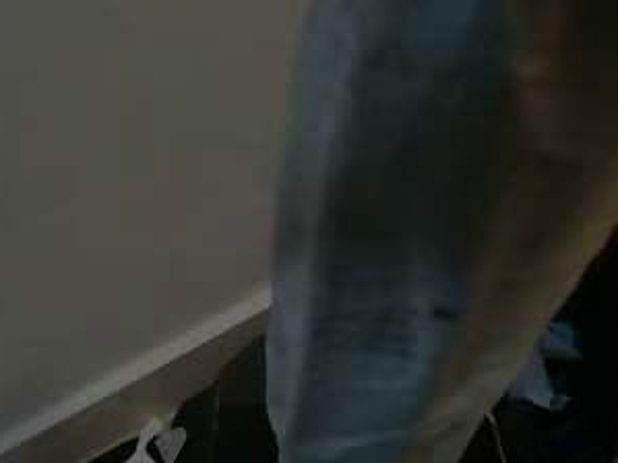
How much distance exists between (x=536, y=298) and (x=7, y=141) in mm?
349

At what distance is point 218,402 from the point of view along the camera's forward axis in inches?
3.11

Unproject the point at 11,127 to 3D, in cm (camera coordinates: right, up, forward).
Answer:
(-13.2, 4.6, 36.5)

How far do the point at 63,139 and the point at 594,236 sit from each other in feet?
1.171

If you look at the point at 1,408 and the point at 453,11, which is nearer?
the point at 453,11

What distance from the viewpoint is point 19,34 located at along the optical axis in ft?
1.109

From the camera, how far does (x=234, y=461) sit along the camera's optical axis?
71 mm

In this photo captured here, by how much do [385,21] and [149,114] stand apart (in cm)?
36.5

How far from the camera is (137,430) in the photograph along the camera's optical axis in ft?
1.863

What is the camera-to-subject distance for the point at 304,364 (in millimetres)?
58

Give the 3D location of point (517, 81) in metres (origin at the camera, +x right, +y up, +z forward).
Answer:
(0.012, 0.008, 0.047)

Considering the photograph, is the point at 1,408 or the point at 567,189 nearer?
the point at 567,189

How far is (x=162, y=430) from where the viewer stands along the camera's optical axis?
567 mm

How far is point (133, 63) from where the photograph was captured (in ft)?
1.237

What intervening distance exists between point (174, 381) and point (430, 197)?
0.524m

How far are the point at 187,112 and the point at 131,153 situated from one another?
35mm

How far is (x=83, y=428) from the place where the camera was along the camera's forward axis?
21.25 inches

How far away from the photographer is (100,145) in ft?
1.308

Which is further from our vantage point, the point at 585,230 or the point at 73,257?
the point at 73,257

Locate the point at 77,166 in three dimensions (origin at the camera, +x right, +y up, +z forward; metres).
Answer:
(-0.112, 0.031, 0.400)

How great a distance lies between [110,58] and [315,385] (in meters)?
0.335
